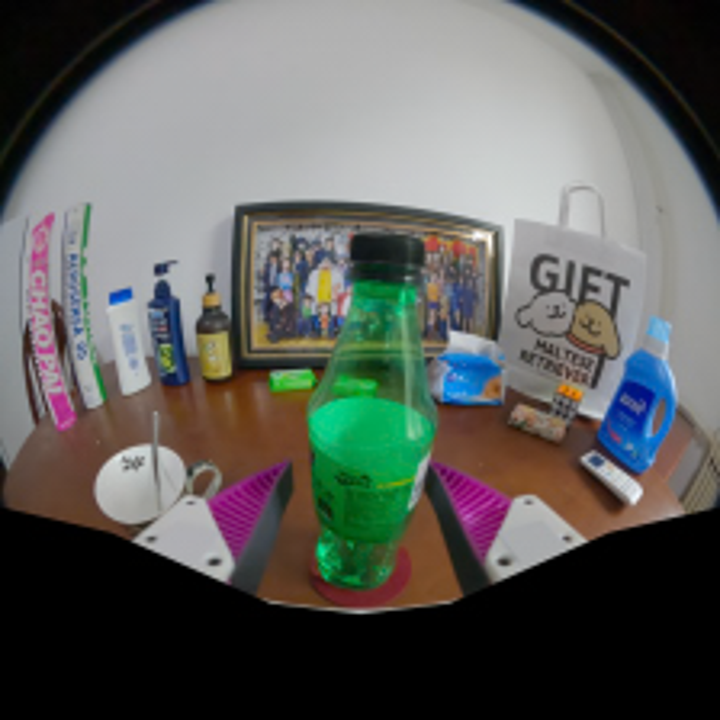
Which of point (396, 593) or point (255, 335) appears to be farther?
point (255, 335)

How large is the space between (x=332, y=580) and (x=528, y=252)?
1.949ft

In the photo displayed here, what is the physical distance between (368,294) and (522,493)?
0.320 metres

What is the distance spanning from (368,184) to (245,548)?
26.74 inches

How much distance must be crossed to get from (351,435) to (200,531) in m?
0.074

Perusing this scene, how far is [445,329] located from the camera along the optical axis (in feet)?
2.057

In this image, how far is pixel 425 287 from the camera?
59.9 centimetres

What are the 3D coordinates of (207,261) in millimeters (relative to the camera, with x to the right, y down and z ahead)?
(-361, -229, 564)

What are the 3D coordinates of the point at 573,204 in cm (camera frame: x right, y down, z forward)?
(74.4, -54.1, 63.6)

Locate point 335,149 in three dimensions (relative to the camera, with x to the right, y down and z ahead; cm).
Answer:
(-5.7, -48.8, 51.7)

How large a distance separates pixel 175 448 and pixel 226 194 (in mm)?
547

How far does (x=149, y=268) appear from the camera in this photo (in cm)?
53.4

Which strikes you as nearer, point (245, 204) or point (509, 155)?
point (245, 204)

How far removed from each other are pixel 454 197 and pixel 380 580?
2.485 feet

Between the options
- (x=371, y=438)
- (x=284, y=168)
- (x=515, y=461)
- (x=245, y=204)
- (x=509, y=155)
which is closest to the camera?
(x=371, y=438)

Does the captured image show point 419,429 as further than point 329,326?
No

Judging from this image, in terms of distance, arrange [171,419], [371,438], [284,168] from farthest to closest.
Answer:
1. [284,168]
2. [171,419]
3. [371,438]

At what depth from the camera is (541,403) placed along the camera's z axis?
482mm

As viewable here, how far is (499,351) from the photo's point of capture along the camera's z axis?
1.525 ft

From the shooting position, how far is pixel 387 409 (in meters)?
0.116

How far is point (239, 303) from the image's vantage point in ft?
1.762

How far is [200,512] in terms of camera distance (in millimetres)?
85

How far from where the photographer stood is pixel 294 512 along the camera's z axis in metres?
0.255
